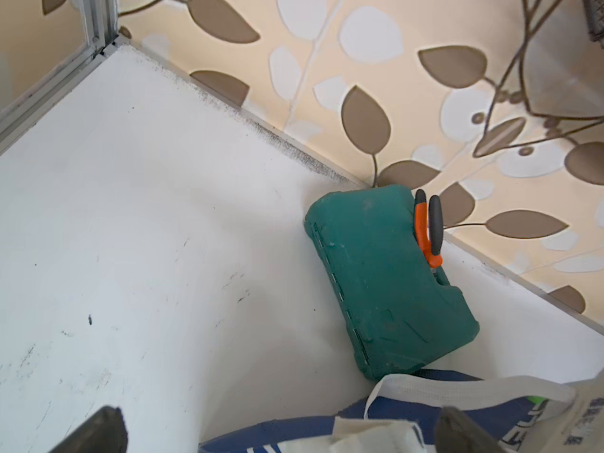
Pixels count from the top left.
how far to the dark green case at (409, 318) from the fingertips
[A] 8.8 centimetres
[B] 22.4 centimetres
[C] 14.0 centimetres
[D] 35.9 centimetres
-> [D]
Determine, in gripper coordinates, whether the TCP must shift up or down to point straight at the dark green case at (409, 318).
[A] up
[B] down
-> [B]
